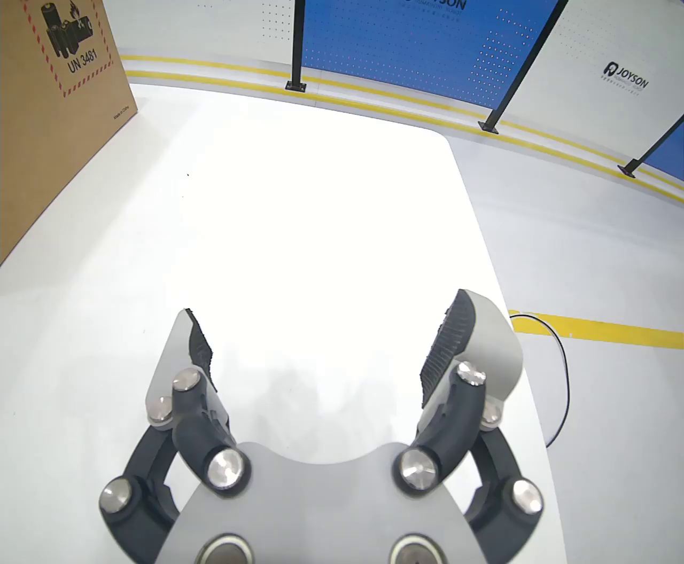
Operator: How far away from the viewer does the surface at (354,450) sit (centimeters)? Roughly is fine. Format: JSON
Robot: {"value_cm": 18}
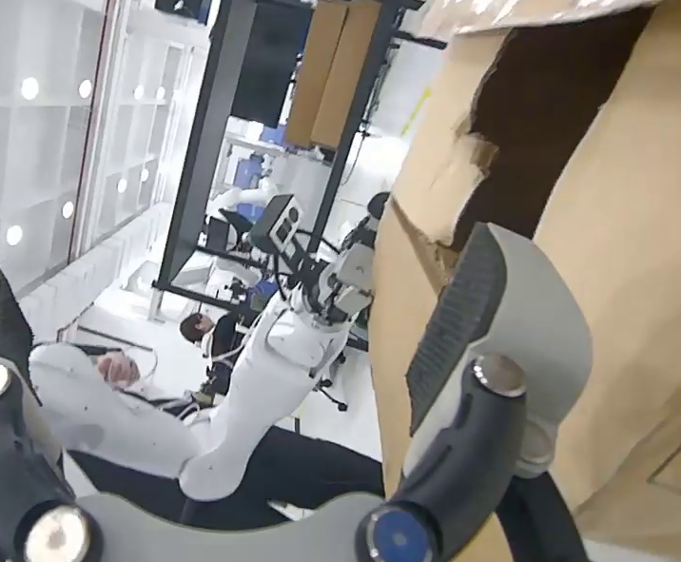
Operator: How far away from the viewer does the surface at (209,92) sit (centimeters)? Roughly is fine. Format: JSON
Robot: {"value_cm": 93}
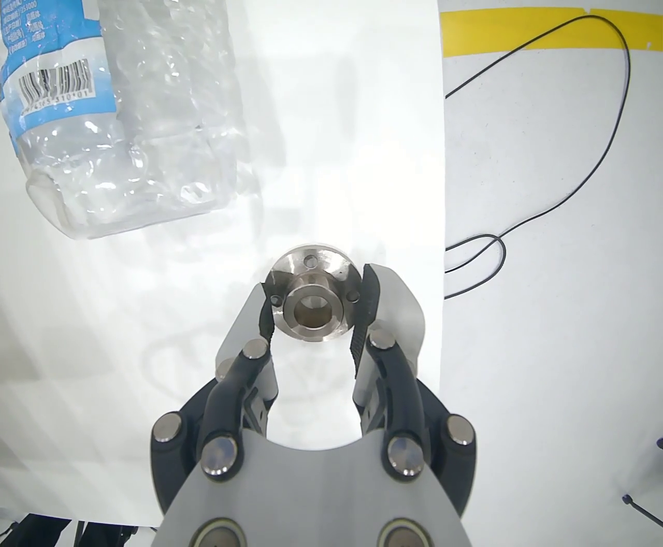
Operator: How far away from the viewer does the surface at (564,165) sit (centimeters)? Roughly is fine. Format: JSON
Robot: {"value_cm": 61}
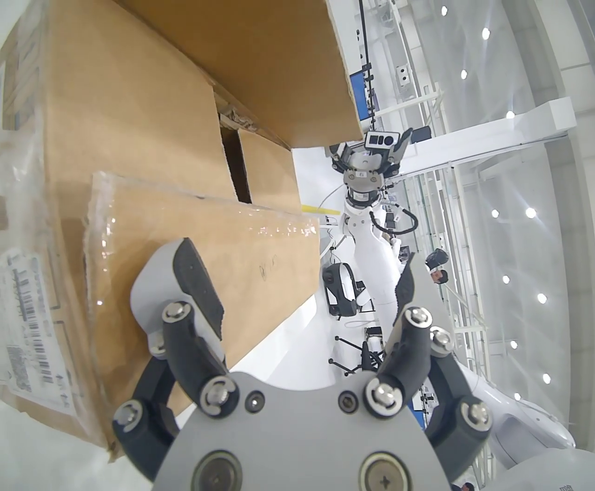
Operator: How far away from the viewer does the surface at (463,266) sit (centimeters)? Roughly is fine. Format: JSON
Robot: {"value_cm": 745}
